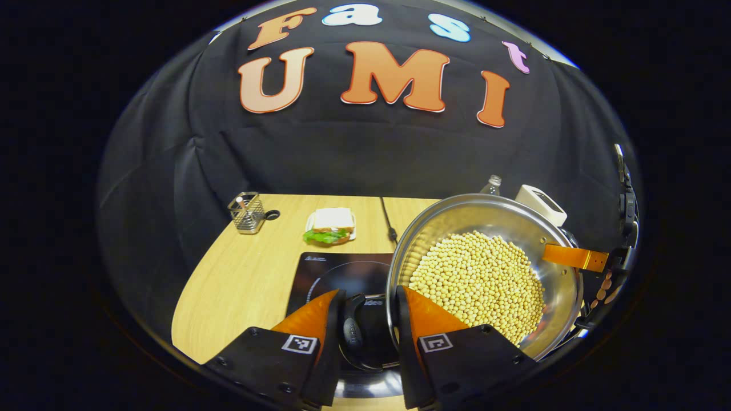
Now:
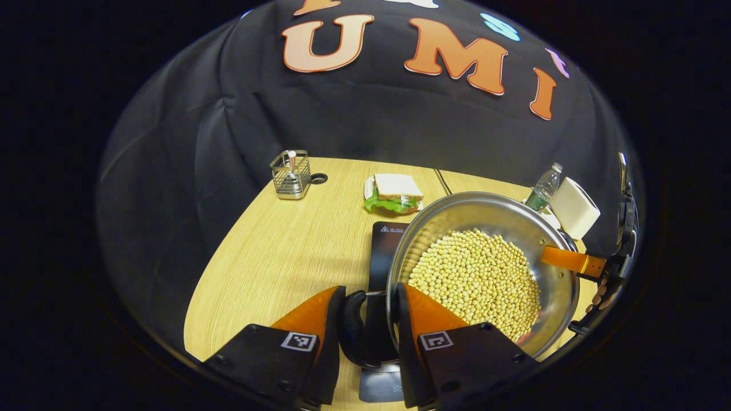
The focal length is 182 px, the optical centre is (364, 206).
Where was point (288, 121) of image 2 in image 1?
[249, 160]
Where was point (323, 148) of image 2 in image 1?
[282, 185]
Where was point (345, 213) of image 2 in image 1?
[288, 245]
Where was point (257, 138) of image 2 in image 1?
[225, 176]
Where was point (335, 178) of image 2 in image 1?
[286, 214]
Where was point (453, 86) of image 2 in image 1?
[390, 111]
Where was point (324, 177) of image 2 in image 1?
[278, 213]
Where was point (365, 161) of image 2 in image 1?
[316, 195]
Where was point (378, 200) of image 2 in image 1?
[313, 233]
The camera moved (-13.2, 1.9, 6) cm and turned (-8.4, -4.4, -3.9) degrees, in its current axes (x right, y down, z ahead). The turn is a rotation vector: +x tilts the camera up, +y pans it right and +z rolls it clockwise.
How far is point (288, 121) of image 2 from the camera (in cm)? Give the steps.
Match in image 1: (249, 160)
Lens distortion: too large to triangulate
Depth by eye ≈ 57.1 cm
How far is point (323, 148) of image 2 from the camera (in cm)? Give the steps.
Match in image 1: (282, 185)
Lens distortion: too large to triangulate
Depth by eye ≈ 66.6 cm
